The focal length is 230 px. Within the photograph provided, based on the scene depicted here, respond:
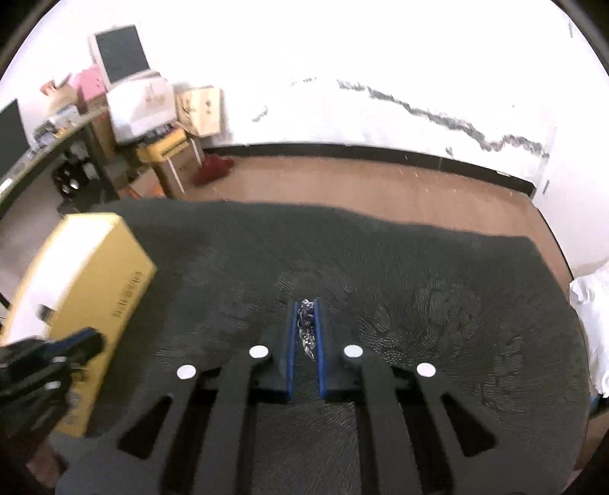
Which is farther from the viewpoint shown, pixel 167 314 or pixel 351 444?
pixel 167 314

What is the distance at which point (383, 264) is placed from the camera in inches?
10.97

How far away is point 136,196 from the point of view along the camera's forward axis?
1004 mm

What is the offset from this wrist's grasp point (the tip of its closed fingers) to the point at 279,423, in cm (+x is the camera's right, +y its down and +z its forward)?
(-2.4, 11.9, 3.7)

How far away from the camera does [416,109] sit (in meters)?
1.05

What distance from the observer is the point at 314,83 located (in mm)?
1105

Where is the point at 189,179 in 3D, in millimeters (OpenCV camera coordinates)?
(-756, -461, 1347)

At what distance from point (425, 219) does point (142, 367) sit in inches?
44.22

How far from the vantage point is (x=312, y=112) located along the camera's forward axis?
1.24 metres

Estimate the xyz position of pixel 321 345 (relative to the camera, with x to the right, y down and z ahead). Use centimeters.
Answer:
(0.7, 3.8, 8.8)

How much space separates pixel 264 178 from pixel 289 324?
1.34 metres

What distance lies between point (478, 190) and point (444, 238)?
49.18 inches

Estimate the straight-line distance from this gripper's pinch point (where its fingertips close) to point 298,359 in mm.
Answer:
107

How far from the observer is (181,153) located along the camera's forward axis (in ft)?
3.98

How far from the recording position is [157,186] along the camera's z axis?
1122 millimetres

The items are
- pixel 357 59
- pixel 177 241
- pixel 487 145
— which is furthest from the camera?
pixel 487 145

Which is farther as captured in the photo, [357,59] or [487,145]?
[487,145]

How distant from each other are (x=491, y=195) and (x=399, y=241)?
134.7 cm

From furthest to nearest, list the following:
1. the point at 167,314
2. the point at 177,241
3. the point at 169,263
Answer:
the point at 177,241 → the point at 169,263 → the point at 167,314

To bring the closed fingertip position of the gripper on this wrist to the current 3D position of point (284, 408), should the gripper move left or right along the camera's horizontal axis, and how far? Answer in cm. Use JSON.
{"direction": "left", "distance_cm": 2.0}

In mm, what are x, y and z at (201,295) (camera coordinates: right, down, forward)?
(-130, 57, 269)

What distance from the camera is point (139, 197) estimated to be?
3.344 ft

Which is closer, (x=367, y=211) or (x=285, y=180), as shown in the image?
(x=367, y=211)

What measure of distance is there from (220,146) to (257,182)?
1.875 ft

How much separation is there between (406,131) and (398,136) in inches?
2.22

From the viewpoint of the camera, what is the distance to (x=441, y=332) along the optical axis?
0.21m

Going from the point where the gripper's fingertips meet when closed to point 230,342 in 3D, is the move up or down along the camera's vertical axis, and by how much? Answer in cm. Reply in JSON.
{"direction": "down", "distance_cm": 6.1}
